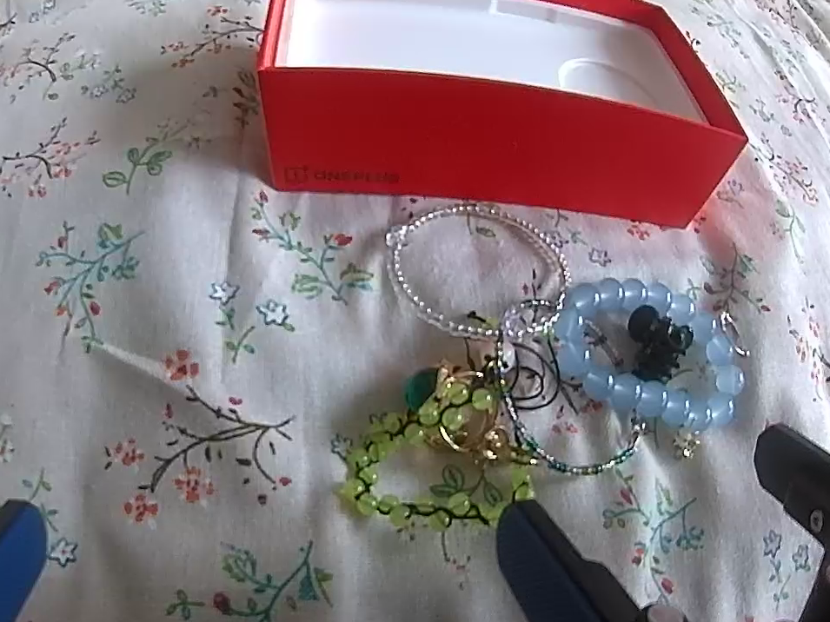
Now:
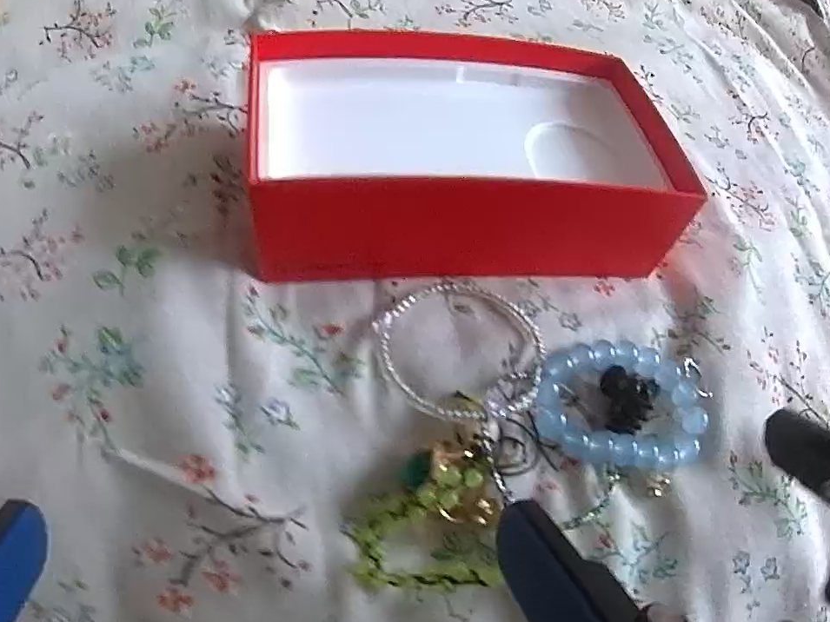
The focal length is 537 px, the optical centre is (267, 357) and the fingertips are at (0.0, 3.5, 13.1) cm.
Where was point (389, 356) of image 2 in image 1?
[400, 267]
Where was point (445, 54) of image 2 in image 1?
out of view
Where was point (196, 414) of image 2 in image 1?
[187, 309]
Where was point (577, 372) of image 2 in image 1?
[605, 309]
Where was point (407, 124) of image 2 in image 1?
[435, 43]
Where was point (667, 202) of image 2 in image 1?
[705, 137]
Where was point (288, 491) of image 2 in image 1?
[276, 398]
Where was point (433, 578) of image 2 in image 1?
[428, 508]
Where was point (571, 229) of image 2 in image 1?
[603, 160]
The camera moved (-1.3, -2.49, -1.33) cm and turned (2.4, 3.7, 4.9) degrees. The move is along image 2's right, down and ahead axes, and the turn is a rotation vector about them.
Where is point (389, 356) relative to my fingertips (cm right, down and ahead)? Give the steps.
Same point in image 1: (400, 267)
Lens distortion: small
Without the rotation = (400, 267) rotated by (-2.4, -3.7, -4.9) degrees = (356, 282)
Parallax in y = 282 - 356 = -74 px
Pixels from centre = 282 - 357 = -75 px
Depth = (focal length × move down - pixels from centre × move ahead) / parallax = (537 × (-2.49) - (-75) × (-1.33)) / (-74) = (-1337.13 - 99.75) / (-74) = -1436.88 / (-74) = 19.4 cm
Right of the camera = (x - centre x) × depth / focal length = (389 - 267) × 19.4 / 537 = 4.4 cm
Down from the camera = (y - centre y) × depth / focal length = (356 - 357) × 19.4 / 537 = 0.0 cm
Offset = (right, down, depth) - fingertips = (4.4, 0.0, 19.4) - (0.0, 3.5, 13.1) = (4.4, -3.5, 6.3) cm
Between the fingers? no
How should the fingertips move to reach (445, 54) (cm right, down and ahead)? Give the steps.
Same point in image 1: out of view, so can't triangulate
Depth by eye ≈ 20.2 cm
Right of the camera ≈ 7.9 cm
Down from the camera ≈ -13.5 cm
Offset = (right, down, depth) - fingertips = (7.9, -13.5, 20.2) - (0.0, 3.5, 13.1) = (7.9, -17.0, 7.1) cm
Between the fingers? no
